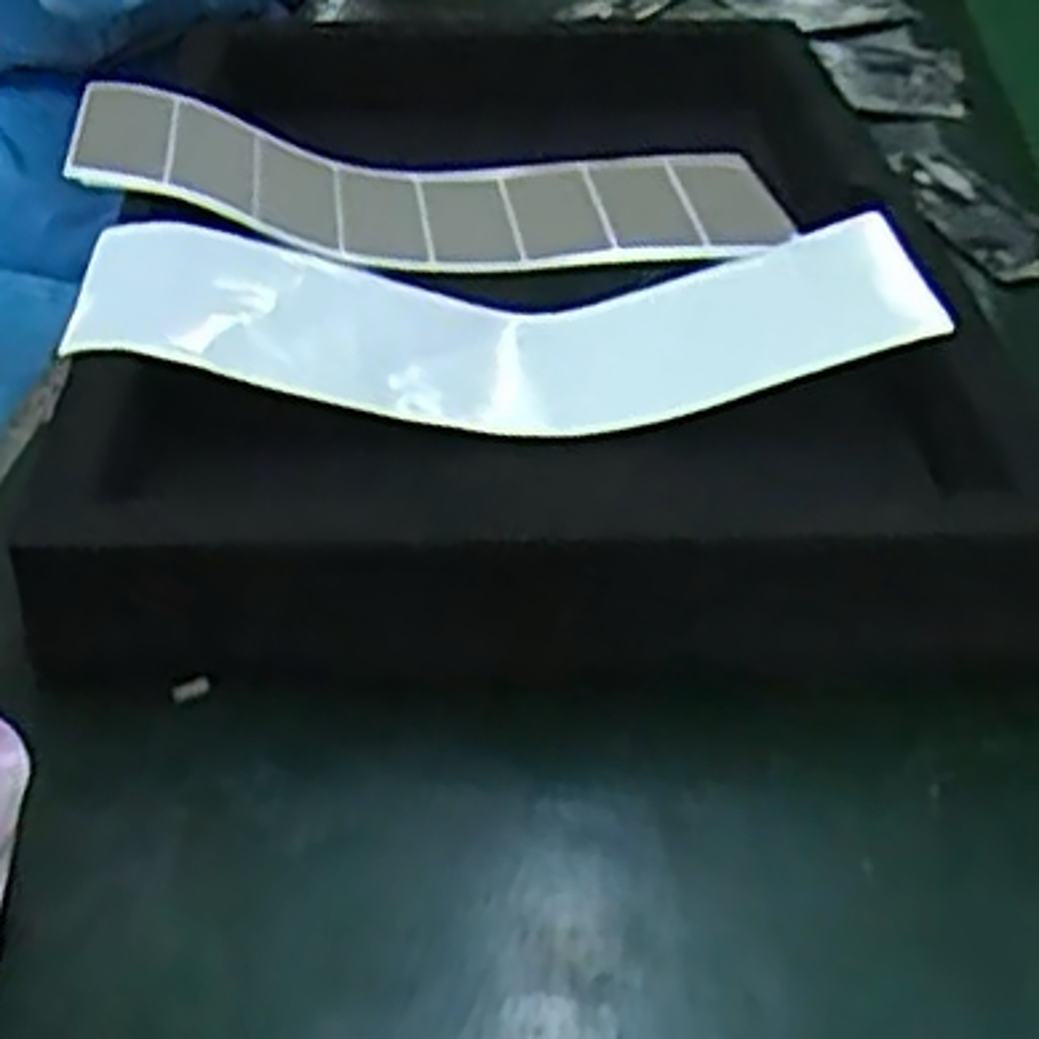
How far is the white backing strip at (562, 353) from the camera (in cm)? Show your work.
Edges: (65, 336), (952, 318)
Real span: about 31.3 cm
Span in the image = sqrt((952 - 65)^2 + (336 - 318)^2) = 887 px
Focal length: about 1530 px
Distance from the camera = focal length * real span / span in the image = 1530 * 31.3 / 887 = 54.0 cm
